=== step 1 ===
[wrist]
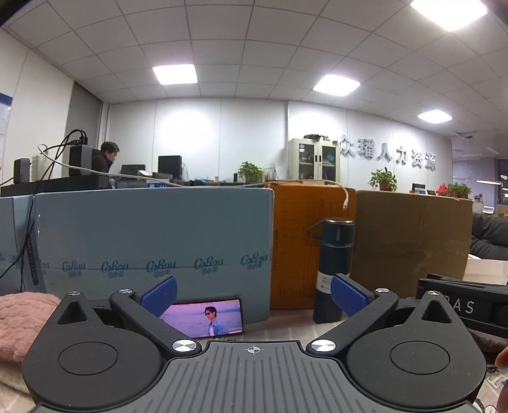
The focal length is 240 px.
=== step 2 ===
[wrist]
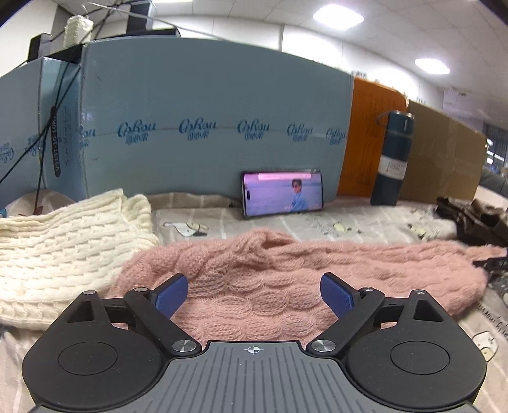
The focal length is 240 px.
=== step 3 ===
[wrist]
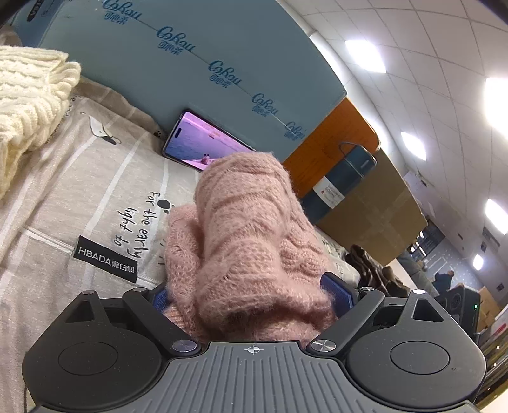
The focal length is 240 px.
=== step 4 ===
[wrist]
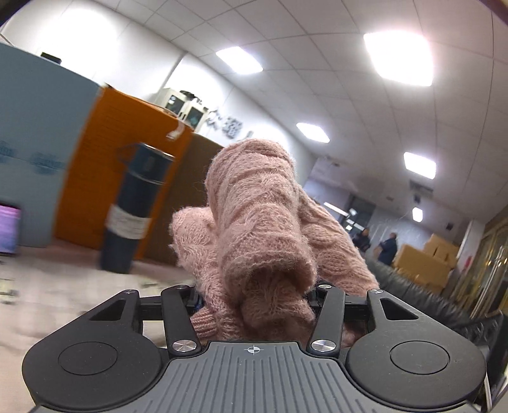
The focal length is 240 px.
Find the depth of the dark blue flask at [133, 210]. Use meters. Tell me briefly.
Maybe 0.33 metres.

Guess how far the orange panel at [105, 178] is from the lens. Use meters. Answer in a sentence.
I'd say 0.35 metres.

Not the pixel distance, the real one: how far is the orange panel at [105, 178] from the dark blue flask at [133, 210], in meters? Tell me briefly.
Approximately 0.10 metres.

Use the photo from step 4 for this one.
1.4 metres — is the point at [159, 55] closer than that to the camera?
nope

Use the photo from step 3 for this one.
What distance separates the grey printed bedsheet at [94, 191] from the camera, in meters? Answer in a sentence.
The grey printed bedsheet at [94, 191] sits about 0.15 metres away.

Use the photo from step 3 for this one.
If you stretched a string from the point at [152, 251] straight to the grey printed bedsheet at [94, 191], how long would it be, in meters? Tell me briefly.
approx 0.07 metres

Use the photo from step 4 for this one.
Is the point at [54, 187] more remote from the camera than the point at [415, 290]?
nope

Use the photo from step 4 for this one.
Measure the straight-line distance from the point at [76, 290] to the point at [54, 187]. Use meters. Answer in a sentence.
They're about 0.17 metres apart.

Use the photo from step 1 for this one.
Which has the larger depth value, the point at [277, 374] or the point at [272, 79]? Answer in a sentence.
It would be the point at [272, 79].

